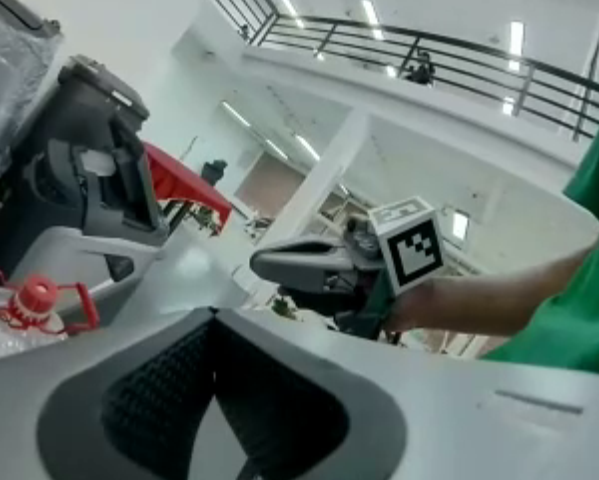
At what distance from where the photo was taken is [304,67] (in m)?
3.496

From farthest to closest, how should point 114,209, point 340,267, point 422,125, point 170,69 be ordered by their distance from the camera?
1. point 170,69
2. point 422,125
3. point 114,209
4. point 340,267

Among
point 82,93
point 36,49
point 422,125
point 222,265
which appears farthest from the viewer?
point 222,265

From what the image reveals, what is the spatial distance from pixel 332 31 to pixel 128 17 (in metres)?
3.150

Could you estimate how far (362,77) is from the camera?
310.0cm

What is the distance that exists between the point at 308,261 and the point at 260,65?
14.725 feet

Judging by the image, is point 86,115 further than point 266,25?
No

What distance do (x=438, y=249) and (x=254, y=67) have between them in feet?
14.983

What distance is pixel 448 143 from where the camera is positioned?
8.845ft

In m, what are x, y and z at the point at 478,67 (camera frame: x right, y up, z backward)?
(2.082, 1.748, -2.912)

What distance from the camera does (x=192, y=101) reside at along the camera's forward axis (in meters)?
5.123

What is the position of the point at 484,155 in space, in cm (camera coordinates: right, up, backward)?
(165.9, 66.3, -254.1)

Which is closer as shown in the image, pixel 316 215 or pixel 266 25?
pixel 316 215

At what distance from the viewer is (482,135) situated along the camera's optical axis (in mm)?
2569

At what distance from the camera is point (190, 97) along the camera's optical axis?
5048 mm

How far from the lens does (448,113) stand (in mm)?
2674

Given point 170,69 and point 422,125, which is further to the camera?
point 170,69

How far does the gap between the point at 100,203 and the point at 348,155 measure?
2.747m

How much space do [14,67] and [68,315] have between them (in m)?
0.895

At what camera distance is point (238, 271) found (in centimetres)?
337.7

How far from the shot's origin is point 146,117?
1.487 m

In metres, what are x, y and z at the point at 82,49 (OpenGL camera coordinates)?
(-1.492, 1.320, -1.469)

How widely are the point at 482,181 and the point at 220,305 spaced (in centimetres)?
335.3
